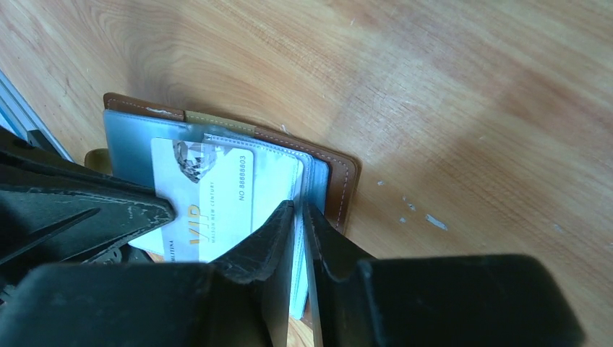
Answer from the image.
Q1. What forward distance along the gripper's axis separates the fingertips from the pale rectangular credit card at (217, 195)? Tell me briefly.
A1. Approximately 15 mm.

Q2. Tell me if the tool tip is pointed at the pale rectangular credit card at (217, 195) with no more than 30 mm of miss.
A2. no

